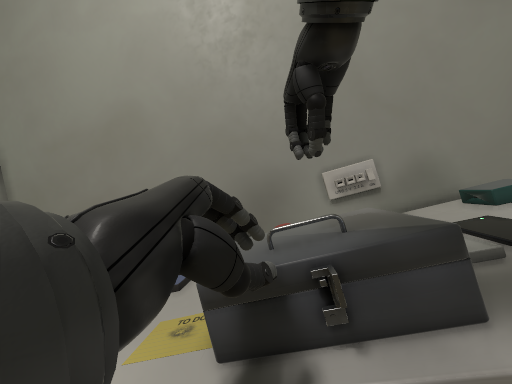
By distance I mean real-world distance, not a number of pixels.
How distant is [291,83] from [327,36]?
5.4 cm

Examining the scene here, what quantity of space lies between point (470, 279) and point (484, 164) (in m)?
0.59

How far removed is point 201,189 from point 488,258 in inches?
13.78

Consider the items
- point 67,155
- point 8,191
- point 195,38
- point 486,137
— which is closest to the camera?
point 486,137

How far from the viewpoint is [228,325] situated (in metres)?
0.18

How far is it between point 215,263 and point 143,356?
0.861 feet

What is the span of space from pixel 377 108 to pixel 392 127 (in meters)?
0.07

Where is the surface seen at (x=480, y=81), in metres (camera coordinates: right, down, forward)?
(0.619, -0.305, 0.509)

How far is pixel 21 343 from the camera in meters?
0.02

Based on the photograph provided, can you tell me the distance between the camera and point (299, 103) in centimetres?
23.5

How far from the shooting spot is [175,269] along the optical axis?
0.208 ft

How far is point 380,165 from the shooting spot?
551 millimetres

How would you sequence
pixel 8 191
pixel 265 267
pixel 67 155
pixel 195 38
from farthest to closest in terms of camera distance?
pixel 8 191 > pixel 67 155 > pixel 195 38 > pixel 265 267

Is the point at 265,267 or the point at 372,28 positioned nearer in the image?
the point at 265,267

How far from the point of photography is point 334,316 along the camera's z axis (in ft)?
0.53

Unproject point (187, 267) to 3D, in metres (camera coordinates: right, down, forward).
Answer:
(-0.027, 0.030, 0.072)

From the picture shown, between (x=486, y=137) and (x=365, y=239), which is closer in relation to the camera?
(x=365, y=239)

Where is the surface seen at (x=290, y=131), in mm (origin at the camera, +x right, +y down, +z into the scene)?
(45, -79, 240)

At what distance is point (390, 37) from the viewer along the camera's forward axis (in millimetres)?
544

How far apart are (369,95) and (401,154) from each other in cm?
20.0

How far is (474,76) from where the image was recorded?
51.1 centimetres

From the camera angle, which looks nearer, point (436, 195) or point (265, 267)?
point (265, 267)

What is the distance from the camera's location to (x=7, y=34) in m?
0.78
